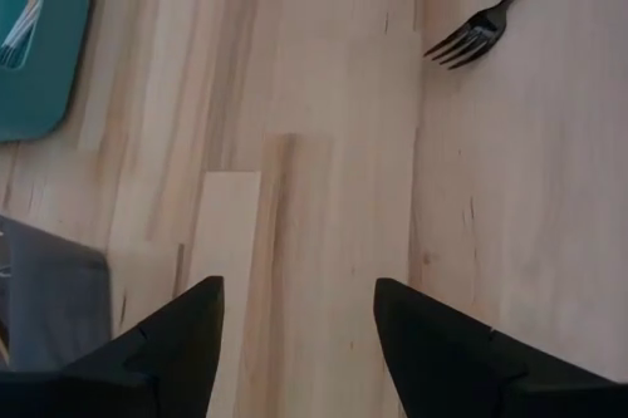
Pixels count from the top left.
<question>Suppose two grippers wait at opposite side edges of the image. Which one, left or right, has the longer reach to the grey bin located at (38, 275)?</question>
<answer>right</answer>
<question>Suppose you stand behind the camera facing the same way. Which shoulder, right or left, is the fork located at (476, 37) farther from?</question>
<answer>left</answer>
